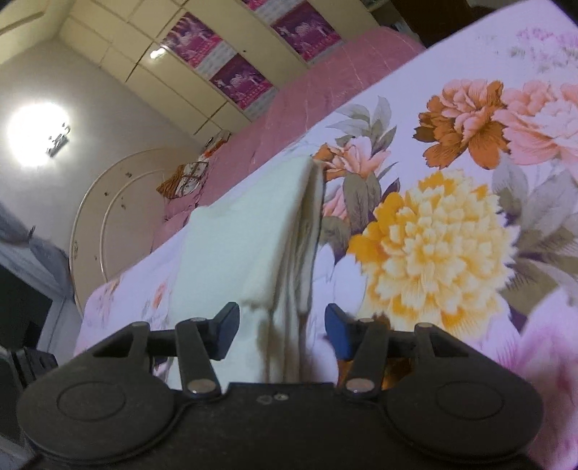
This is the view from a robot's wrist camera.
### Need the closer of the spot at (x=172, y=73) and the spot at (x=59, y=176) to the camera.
The spot at (x=59, y=176).

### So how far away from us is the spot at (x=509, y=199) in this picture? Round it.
About 0.1m.

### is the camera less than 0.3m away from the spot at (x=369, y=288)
Yes.

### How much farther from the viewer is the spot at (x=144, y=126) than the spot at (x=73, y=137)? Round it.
About 0.6m.

